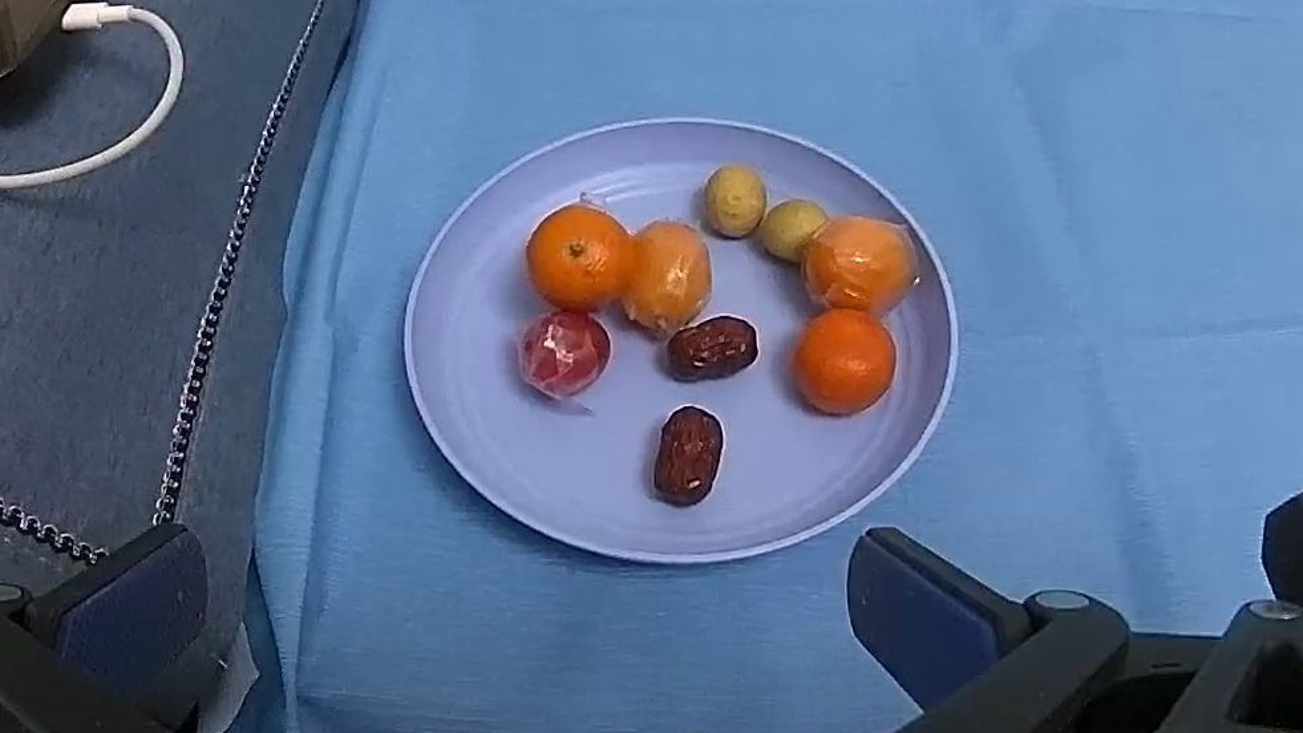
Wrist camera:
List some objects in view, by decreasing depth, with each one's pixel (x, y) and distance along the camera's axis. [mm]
- orange wrapped fruit: [670, 278]; 358 mm
- brown dried date: [719, 347]; 350 mm
- red wrapped fruit: [561, 353]; 348 mm
- orange wrapped fruit: [865, 264]; 346 mm
- purple plate: [578, 477]; 341 mm
- brown dried date: [688, 454]; 324 mm

